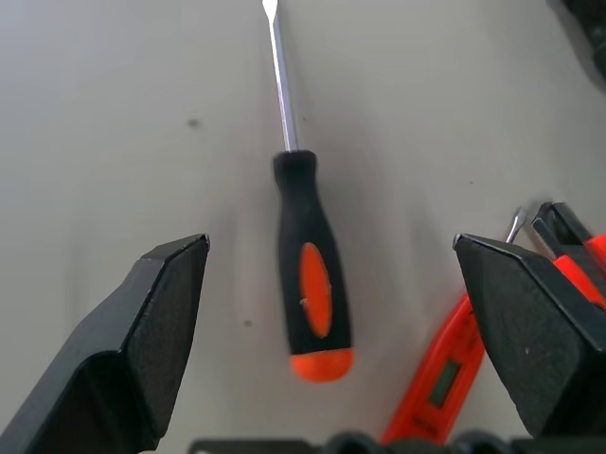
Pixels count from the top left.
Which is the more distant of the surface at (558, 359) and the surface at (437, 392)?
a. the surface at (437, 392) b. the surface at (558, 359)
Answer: a. the surface at (437, 392)
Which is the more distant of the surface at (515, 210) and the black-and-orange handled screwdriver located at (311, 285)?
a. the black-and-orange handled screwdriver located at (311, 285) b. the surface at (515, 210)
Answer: b. the surface at (515, 210)
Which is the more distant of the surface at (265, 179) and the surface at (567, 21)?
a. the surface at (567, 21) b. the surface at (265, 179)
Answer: a. the surface at (567, 21)
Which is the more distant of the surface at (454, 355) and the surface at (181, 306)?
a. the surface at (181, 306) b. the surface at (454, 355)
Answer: b. the surface at (454, 355)
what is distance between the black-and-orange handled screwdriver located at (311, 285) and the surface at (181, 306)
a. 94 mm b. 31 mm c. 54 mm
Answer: c. 54 mm
